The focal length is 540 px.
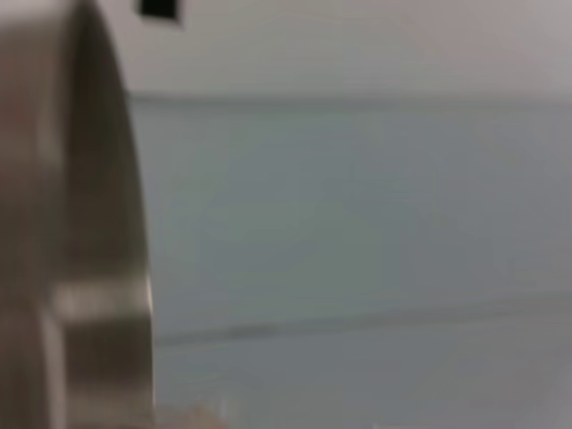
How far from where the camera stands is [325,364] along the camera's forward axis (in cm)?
57.3

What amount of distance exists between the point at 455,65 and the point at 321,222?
1.189ft

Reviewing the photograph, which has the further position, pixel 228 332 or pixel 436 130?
pixel 436 130

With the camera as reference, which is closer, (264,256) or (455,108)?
(264,256)

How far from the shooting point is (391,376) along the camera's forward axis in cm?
57.1

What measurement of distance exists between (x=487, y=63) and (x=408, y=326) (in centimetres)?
47.5

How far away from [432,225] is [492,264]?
0.295ft

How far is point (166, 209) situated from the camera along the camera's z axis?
70.8 cm

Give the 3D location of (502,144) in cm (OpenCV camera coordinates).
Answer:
(33.6, -11.4, 86.9)

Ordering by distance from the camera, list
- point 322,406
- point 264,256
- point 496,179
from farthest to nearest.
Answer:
point 496,179 > point 264,256 > point 322,406

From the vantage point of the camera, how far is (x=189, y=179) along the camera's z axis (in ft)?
2.465

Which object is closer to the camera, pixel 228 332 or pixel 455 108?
pixel 228 332

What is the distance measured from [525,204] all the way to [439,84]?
24.2 cm

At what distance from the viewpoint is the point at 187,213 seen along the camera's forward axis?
0.706 meters

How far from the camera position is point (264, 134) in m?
0.836

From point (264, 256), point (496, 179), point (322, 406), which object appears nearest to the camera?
point (322, 406)

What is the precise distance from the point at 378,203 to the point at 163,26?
0.386m

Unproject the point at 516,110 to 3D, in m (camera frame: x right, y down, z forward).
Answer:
(0.374, -0.176, 0.911)

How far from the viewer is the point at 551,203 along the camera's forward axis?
0.791 metres

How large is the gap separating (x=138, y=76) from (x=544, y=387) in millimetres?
668

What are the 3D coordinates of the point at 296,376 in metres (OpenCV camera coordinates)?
(0.004, 0.166, 0.559)

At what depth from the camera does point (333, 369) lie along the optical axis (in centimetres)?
57.0

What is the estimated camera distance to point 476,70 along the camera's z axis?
0.868 m
